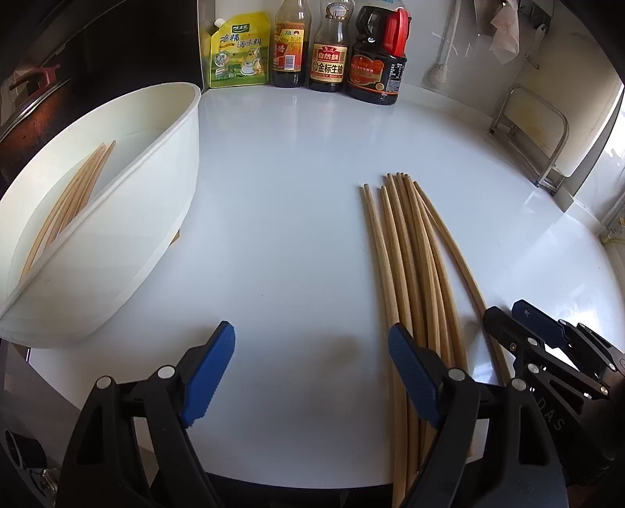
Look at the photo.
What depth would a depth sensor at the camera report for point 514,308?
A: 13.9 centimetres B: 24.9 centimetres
A
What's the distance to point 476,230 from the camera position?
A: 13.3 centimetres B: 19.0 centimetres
B
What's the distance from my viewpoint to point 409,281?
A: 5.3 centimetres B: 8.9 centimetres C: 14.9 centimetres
C
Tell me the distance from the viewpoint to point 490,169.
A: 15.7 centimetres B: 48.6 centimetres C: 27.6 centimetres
C
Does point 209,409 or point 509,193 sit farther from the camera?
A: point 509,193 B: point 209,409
A
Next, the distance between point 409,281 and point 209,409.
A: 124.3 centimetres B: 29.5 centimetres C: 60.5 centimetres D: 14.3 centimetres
D
